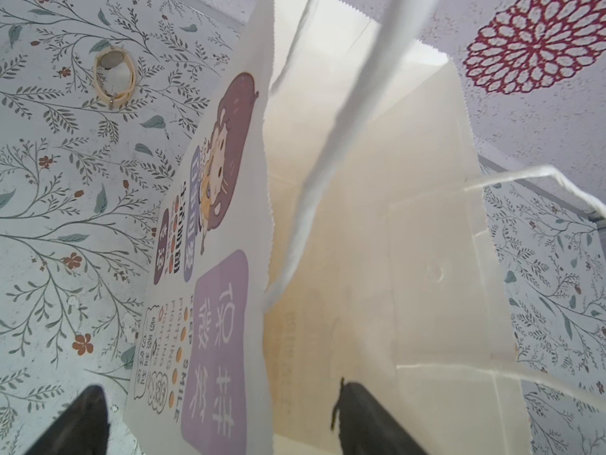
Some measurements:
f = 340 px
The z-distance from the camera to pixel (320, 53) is 187mm.
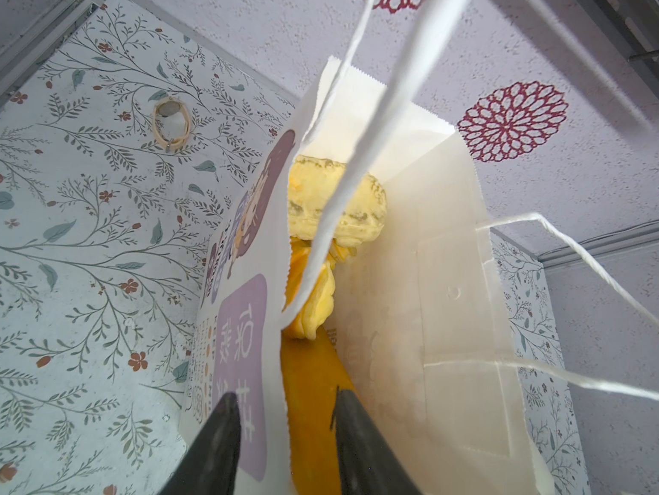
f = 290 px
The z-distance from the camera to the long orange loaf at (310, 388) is 188mm.
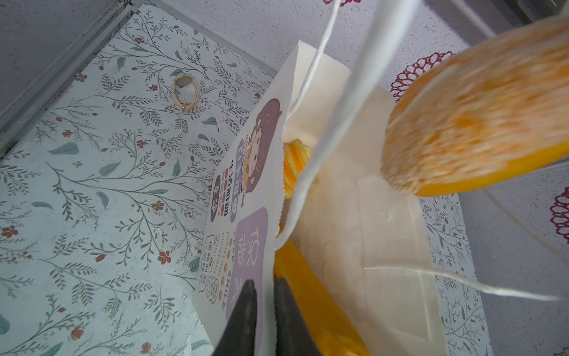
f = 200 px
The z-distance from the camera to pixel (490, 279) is 615mm.
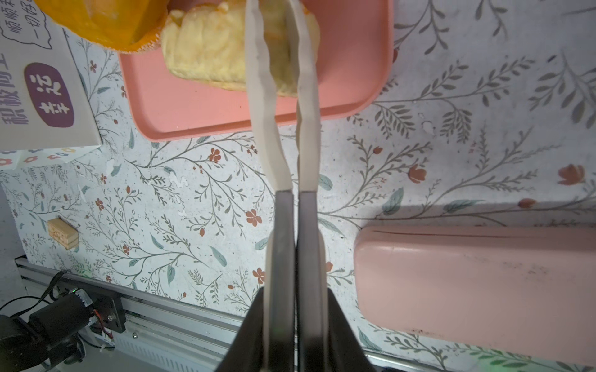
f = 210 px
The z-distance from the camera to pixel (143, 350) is 352mm.
